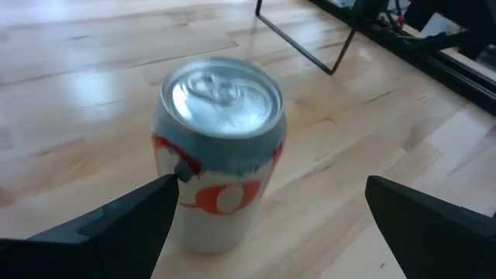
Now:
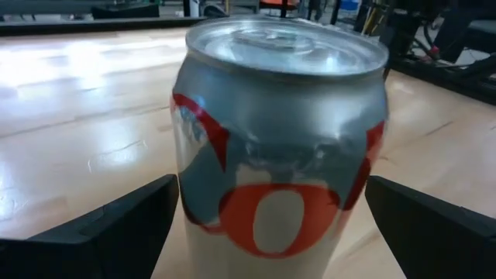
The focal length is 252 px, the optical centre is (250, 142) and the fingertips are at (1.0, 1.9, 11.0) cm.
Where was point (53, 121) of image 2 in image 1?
[47, 70]
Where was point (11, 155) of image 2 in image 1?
[9, 105]
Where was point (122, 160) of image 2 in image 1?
[112, 112]
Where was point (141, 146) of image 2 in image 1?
[130, 99]
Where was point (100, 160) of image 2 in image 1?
[91, 112]
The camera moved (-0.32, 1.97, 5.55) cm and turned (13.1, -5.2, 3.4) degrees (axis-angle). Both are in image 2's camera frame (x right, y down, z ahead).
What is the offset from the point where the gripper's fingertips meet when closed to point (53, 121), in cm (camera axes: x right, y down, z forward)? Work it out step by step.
Match in image 1: (47, 70)
Lens distortion: small
Corrected for the turn = (47, 70) rotated by (-13.1, 5.2, -3.4) degrees = (86, 142)
Parallax in x = 86 − 53 = 33 px
Pixels from centre = 86 − 250 = -164 px
Depth = (focal length × move right − pixels from centre × move ahead) ÷ parallax = (252 × (-0.32) − (-164) × 5.55) ÷ 33 = (-80.64 − (-910.2)) ÷ 33 = 829.56 ÷ 33 = 25.1 cm
Right of the camera ≈ -19.9 cm
Down from the camera ≈ -2.1 cm
Offset = (right, down, depth) − fingertips = (-19.9, -2.1, 25.1) − (1.0, 1.9, 11.0) = (-20.9, -4.0, 14.1) cm
Is that point where the fingertips would close? no
